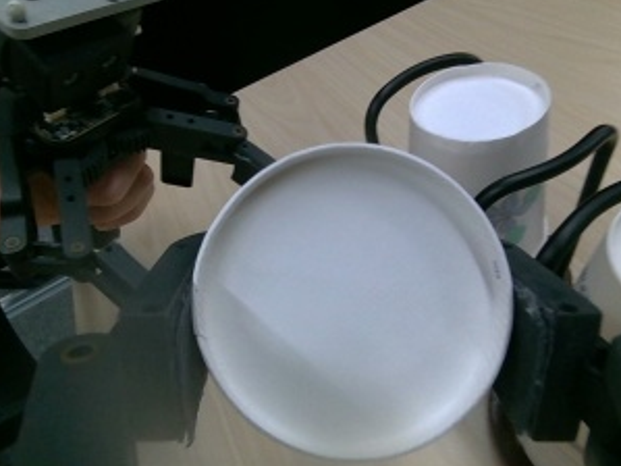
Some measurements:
The estimated depth of the spot at pixel (397, 55) from the camera is 470 mm.
A string stretched from the spot at pixel (397, 55) to the spot at pixel (57, 294) would measure 1216 mm.
The estimated depth of the spot at pixel (57, 294) from the camera is 1286 mm.
